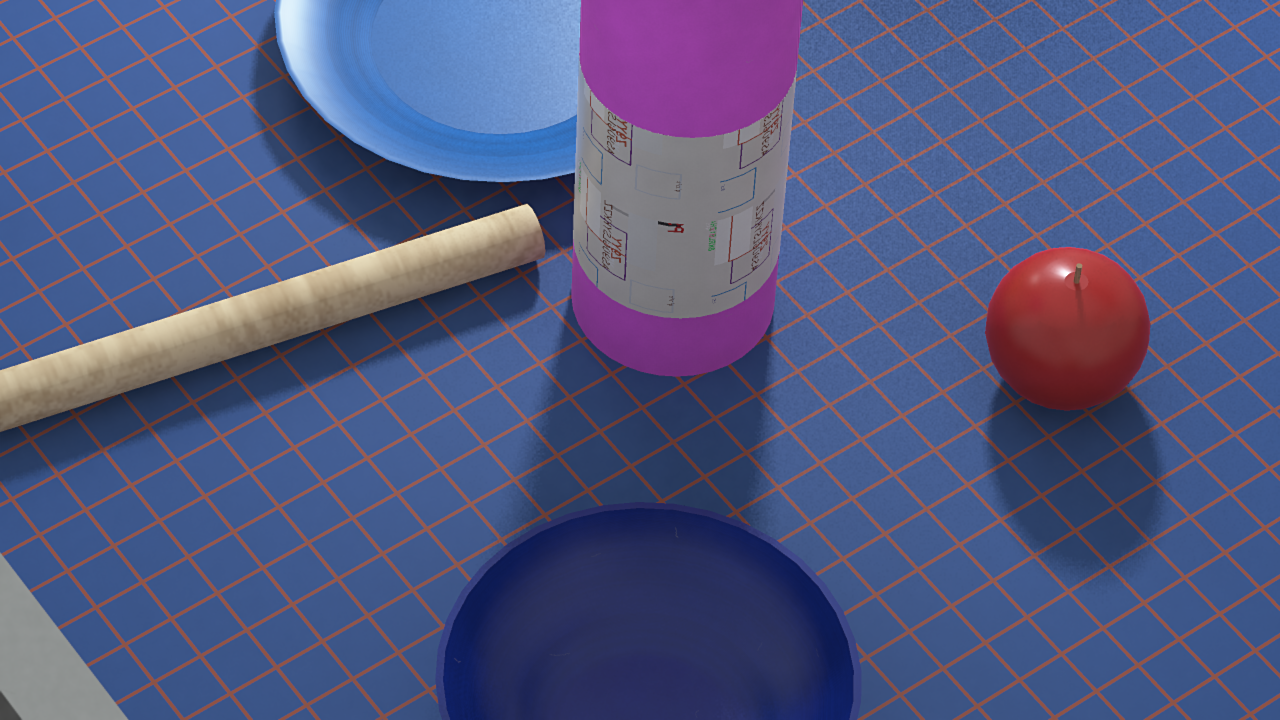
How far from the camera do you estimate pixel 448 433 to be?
1738 mm

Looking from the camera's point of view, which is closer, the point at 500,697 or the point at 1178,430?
the point at 500,697

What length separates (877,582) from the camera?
1699 mm

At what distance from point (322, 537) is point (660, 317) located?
168 mm

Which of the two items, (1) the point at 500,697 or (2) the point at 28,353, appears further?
(2) the point at 28,353

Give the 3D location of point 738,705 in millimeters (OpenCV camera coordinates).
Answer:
(39, 138, 1654)

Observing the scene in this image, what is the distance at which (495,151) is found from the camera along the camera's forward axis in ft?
5.974

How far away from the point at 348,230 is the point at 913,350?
25.2 centimetres

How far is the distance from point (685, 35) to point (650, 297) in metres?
0.163

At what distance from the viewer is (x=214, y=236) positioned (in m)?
1.799

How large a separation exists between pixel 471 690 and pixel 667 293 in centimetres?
19.5

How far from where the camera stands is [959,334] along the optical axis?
5.839 feet

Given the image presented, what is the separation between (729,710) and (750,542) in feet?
0.223

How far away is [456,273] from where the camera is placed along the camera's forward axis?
1770 mm

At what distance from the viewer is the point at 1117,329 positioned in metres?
1.714

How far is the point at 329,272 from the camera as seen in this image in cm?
175.7

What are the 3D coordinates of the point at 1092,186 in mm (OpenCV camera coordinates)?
(201, -77, 1834)

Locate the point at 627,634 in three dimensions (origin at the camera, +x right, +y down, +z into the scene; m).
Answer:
(-0.005, 0.111, 1.673)

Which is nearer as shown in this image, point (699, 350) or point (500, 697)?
point (500, 697)

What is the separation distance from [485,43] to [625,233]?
0.674 ft

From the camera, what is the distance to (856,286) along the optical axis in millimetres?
1794
